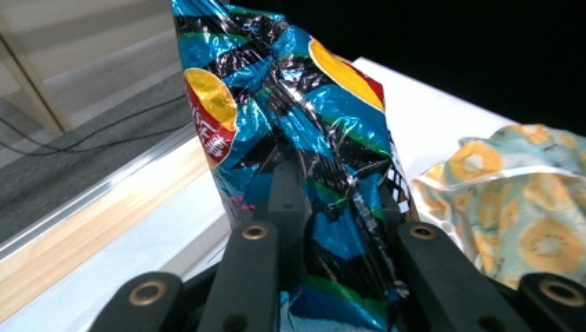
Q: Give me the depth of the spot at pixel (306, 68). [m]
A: 0.102 metres
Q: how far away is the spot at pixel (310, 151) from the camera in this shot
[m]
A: 0.088 metres
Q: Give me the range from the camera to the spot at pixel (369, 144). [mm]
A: 89 millimetres
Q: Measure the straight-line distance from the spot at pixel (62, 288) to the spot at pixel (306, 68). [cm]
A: 30.6 centimetres
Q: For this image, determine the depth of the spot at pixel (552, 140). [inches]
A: 12.2 inches
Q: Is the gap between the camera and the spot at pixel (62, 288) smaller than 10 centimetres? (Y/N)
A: N
